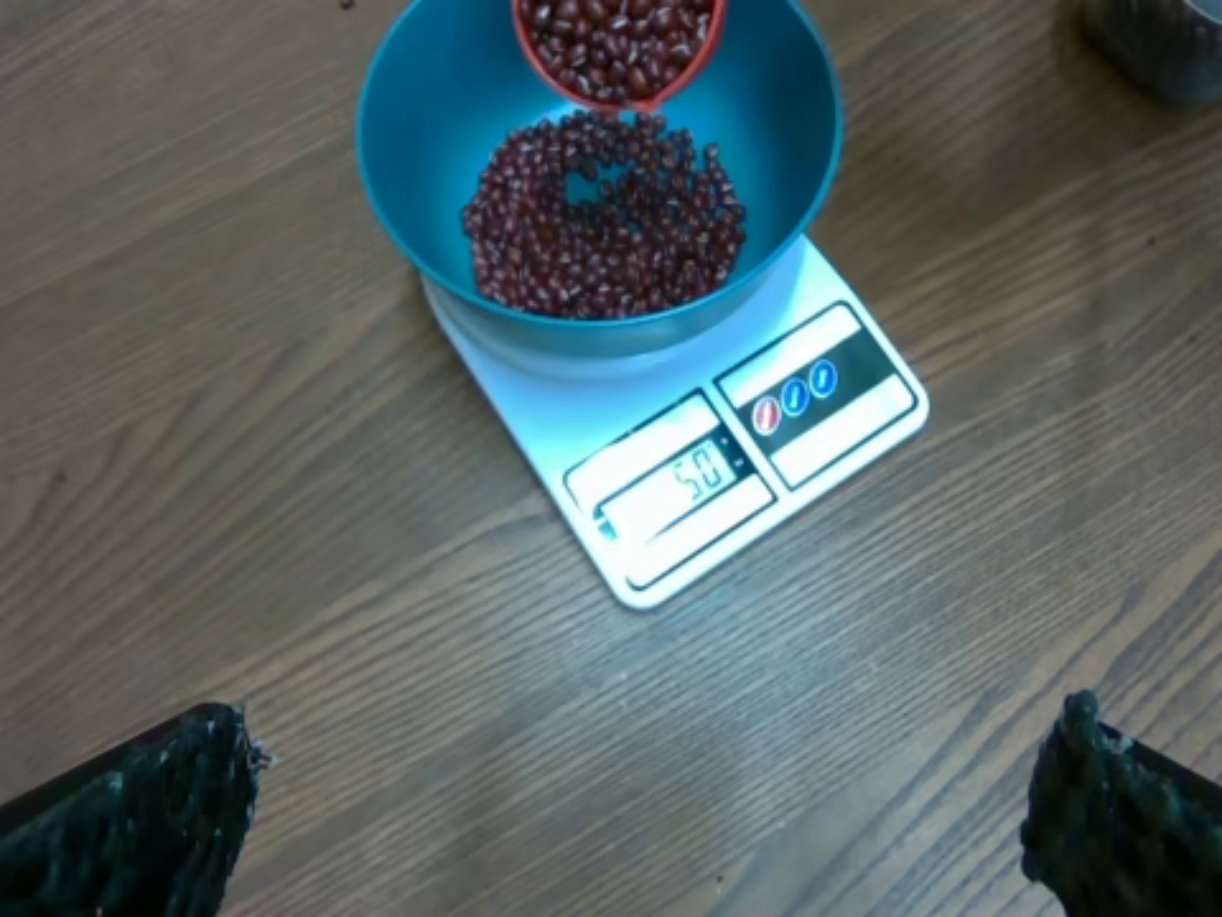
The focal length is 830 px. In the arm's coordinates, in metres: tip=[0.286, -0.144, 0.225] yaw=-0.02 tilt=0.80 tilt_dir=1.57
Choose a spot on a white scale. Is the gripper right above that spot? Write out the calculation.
White scale: at (688, 441)
Where the gripper would land: (659, 755)
Gap right in the picture ≈ 0.011 m
Gap up in the picture ≈ 0.118 m
Picture right, in the arm's axes = (cos(yaw), sin(yaw)) = (cos(-0.02), sin(-0.02)) = (1.000, -0.020)
Picture up, in the arm's axes = (-sin(yaw), cos(yaw)) = (0.020, 1.000)
Move = gap right · picture right + gap up · picture up = 0.011 · (1.000, -0.020) + 0.118 · (0.020, 1.000) = (0.013, 0.118) m
Goal = tip + move = (0.286, -0.144) + (0.013, 0.118) = (0.299, -0.026) m
Distance to move = √(0.013² + 0.118²) = 0.119 m
Lined up (within 0.02 m)? 0.119 ≥ 0.02, so no
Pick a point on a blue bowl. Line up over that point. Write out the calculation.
Blue bowl: at (456, 90)
Where the gripper would land: (659, 755)
Gap right in the picture ≈ -0.080 m
Gap up in the picture ≈ 0.242 m
Picture right, in the arm's axes = (cos(yaw), sin(yaw)) = (cos(-0.02), sin(-0.02)) = (1.000, -0.020)
Picture up, in the arm's axes = (-sin(yaw), cos(yaw)) = (0.020, 1.000)
Move = gap right · picture right + gap up · picture up = -0.080 · (1.000, -0.020) + 0.242 · (0.020, 1.000) = (-0.075, 0.244) m
Goal = tip + move = (0.286, -0.144) + (-0.075, 0.244) = (0.211, 0.100) m
Distance to move = √((-0.075)² + 0.244²) = 0.255 m
Lined up before moving (within 0.02 m)? 0.255 ≥ 0.02, so no
